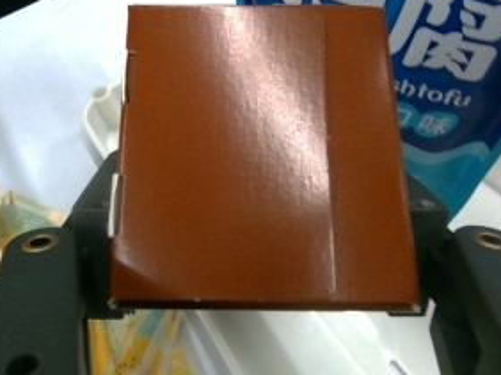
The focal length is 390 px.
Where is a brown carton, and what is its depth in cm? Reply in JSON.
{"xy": [254, 153], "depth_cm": 7.8}
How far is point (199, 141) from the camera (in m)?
0.079
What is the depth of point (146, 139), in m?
0.079
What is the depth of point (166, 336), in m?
0.203
